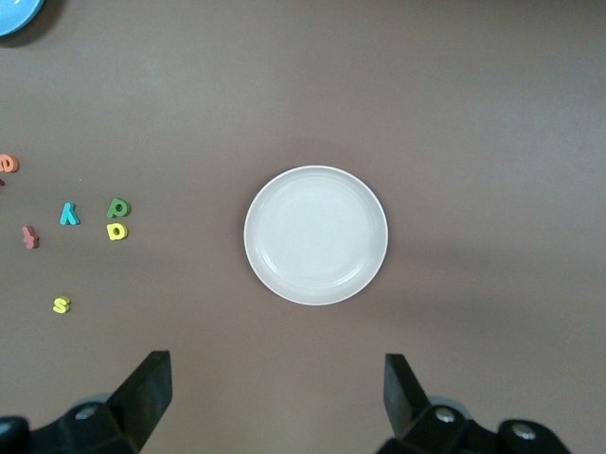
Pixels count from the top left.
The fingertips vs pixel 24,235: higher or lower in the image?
lower
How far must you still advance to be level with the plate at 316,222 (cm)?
36.5
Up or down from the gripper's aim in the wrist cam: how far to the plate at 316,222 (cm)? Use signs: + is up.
2.6
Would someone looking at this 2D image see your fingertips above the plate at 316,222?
no
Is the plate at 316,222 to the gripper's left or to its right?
right
